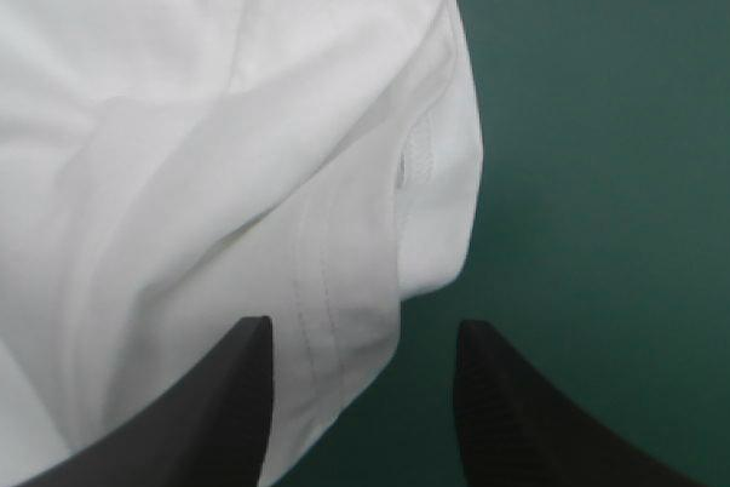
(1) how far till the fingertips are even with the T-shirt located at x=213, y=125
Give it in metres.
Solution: 0.062
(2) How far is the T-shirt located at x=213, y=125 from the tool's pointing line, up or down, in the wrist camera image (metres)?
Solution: up by 0.035
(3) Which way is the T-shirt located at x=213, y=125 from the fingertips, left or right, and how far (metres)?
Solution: left by 0.042
